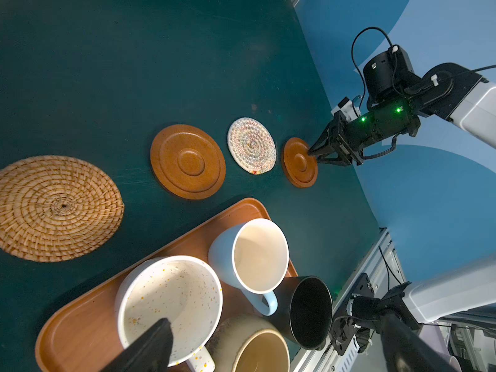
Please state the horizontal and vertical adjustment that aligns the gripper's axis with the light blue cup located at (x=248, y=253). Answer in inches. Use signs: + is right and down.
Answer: -2, 5
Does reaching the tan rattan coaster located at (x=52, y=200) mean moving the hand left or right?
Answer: left
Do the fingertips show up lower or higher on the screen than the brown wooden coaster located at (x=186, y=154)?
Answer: lower
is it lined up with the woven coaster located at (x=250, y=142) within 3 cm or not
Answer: nope
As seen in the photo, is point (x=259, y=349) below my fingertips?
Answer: yep
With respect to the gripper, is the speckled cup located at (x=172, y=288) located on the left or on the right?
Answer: left
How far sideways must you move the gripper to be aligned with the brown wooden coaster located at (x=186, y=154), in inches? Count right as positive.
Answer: -5
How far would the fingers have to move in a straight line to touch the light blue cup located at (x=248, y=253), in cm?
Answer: 23
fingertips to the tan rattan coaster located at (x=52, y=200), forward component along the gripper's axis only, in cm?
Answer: 14
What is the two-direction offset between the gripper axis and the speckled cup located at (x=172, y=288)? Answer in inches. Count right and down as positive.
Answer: -5, 5
